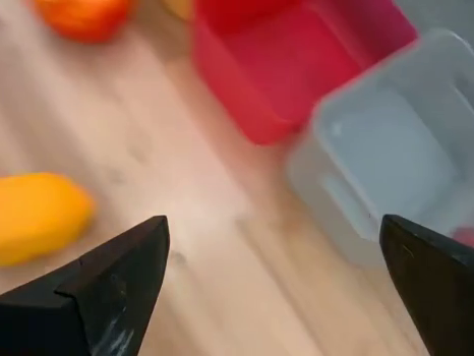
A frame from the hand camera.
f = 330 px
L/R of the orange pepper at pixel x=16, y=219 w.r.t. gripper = Left.
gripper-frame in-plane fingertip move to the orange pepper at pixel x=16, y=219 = Left: 13.7 centimeters, down: 3.1 centimeters.
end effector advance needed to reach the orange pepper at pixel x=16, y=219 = 6.5 centimeters.
